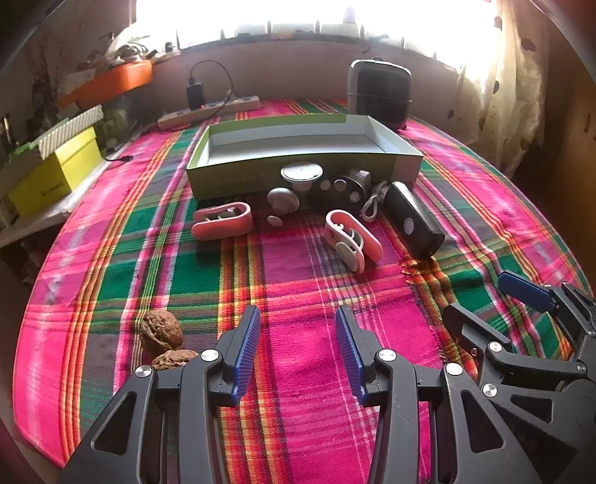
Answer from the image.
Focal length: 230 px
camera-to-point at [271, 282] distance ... 5.7 inches
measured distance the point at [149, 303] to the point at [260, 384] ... 3.7 inches
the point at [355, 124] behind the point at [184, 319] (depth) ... 7.2 inches
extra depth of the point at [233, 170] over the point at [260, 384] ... 3.3 inches
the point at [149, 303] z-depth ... 5.2 inches
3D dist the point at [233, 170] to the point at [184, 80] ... 23.3 inches
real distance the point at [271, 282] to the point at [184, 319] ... 2.4 inches
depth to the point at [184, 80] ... 18.6 inches
